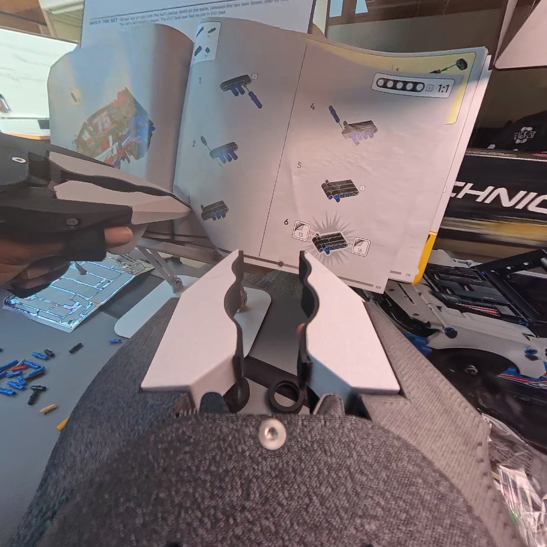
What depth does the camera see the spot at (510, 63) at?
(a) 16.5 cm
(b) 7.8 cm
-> a
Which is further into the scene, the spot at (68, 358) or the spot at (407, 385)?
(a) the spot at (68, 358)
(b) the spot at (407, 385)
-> a
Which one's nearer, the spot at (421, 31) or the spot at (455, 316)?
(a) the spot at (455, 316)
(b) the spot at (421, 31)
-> a
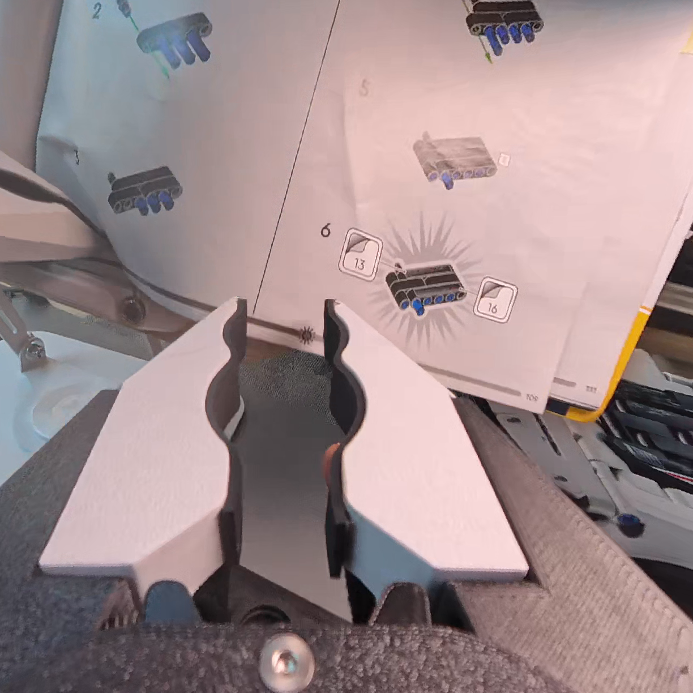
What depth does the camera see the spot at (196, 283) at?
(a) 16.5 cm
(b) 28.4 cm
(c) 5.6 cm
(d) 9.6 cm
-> a
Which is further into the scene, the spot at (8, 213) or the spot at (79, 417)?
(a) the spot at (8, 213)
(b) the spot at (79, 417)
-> a
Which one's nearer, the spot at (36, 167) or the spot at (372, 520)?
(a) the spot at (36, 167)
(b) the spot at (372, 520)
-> b
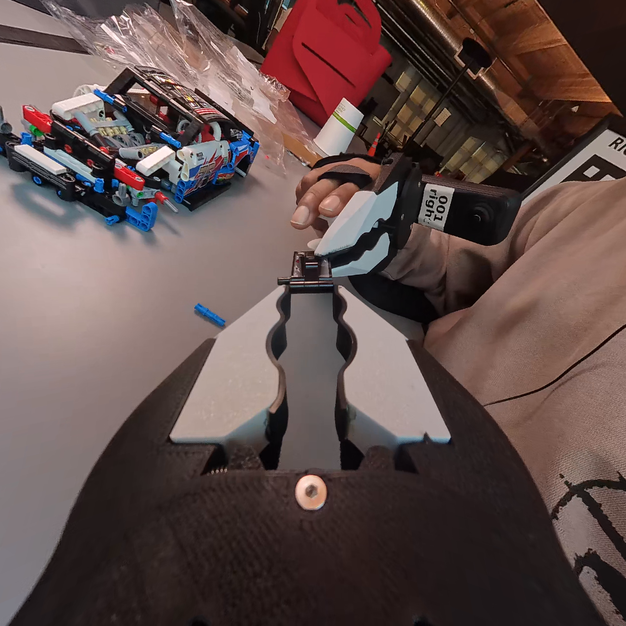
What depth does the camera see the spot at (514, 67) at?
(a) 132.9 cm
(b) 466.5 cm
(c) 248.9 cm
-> b
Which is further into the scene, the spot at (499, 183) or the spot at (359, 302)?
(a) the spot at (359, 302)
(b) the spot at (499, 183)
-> b
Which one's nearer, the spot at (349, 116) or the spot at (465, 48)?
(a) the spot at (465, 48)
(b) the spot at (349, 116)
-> b
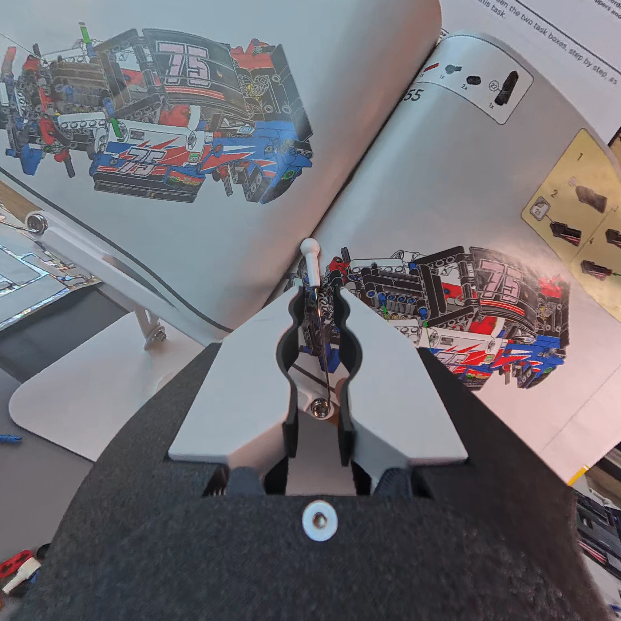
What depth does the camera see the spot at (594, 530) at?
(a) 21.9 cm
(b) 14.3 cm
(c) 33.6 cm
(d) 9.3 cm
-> a
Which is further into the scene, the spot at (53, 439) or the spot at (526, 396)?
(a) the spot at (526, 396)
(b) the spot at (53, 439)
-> b
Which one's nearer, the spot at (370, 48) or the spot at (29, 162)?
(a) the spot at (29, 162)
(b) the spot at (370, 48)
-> b
